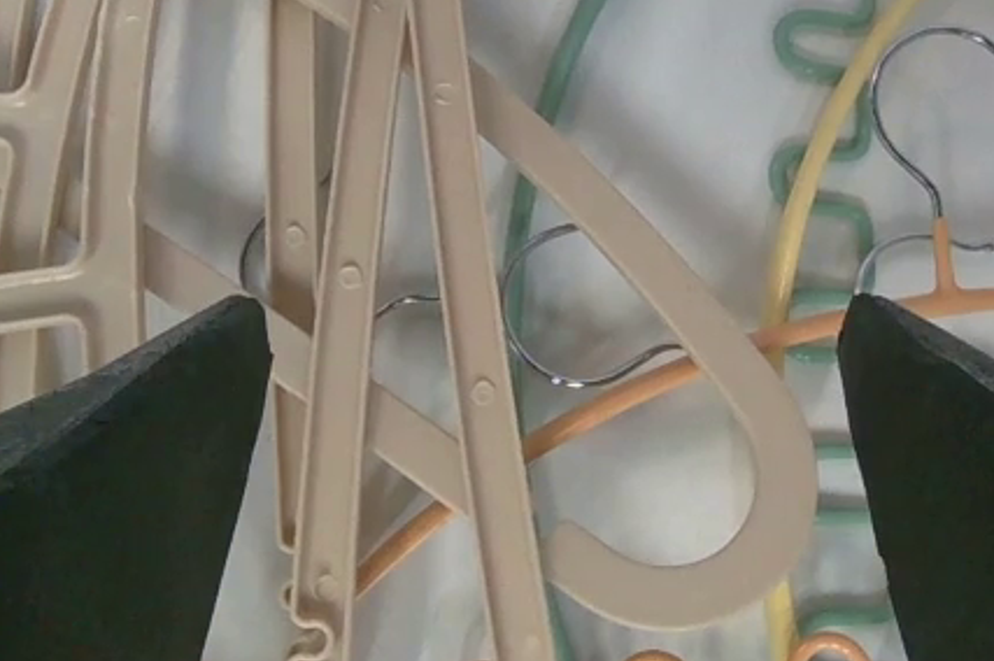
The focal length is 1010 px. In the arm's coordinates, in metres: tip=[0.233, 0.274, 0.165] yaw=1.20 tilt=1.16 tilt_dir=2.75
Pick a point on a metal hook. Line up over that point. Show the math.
Metal hook: at (923, 33)
Spot straight below the gripper: (536, 393)
Gap right in the picture: about 0.132 m
Gap up in the picture: about 0.121 m
Picture right, in the arm's axes = (cos(yaw), sin(yaw)) = (cos(1.20), sin(1.20)) = (0.362, 0.932)
Picture up, in the arm's axes = (-sin(yaw), cos(yaw)) = (-0.932, 0.362)
Move = gap right * picture right + gap up * picture up = 0.132 * (0.362, 0.932) + 0.121 * (-0.932, 0.362) = (-0.065, 0.167) m
Goal = tip + move = (0.233, 0.274) + (-0.065, 0.167) = (0.168, 0.441) m
Distance to move = sqrt((-0.065)^2 + 0.167^2) = 0.179 m
Lined up already (within 0.02 m)? 0.179 >= 0.02, so no
